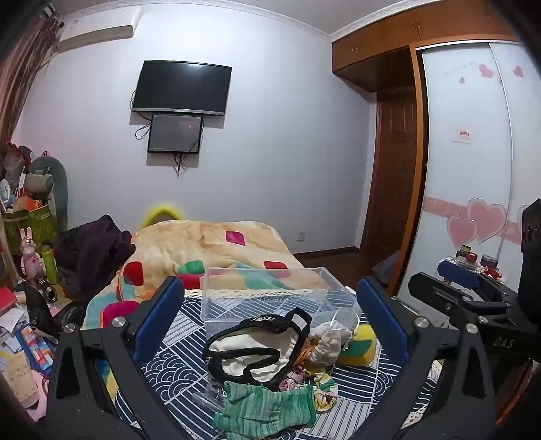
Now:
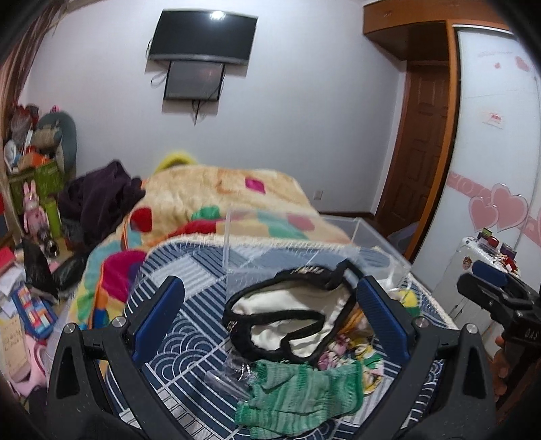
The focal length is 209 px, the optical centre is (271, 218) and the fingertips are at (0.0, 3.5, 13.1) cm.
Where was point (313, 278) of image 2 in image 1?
[268, 324]
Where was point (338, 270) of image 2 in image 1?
[287, 317]
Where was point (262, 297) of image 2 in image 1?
[230, 339]
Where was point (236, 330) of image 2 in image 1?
[211, 362]
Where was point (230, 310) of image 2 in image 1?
[207, 349]
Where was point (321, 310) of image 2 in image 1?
[278, 347]
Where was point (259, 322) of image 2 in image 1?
[228, 357]
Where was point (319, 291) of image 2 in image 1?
[272, 334]
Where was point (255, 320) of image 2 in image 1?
[225, 355]
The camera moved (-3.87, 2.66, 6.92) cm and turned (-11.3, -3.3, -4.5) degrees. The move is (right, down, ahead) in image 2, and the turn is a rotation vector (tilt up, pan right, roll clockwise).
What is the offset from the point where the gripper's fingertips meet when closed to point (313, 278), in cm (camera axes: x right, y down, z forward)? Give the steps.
Match in image 1: (268, 324)
Lens distortion: too large to triangulate
Depth by eye ≈ 18.1 cm
Right of the camera ≈ 3.9 cm
Down from the camera ≈ 5.4 cm
Offset = (right, down, depth) - fingertips = (3.9, 5.4, 18.1) - (0.0, 3.5, 13.1) = (3.9, 1.9, 5.0) cm
Would closing now pinch that exact spot? no
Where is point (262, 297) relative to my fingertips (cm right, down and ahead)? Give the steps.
Match in image 1: (230, 339)
Lens distortion: too large to triangulate
Depth by eye ≈ 18.0 cm
Right of the camera ≈ -0.8 cm
Down from the camera ≈ 7.1 cm
Offset = (right, down, depth) - fingertips = (-0.8, 7.1, 18.0) - (0.0, 3.5, 13.1) = (-0.8, 3.6, 4.9) cm
Would closing now pinch that exact spot? no
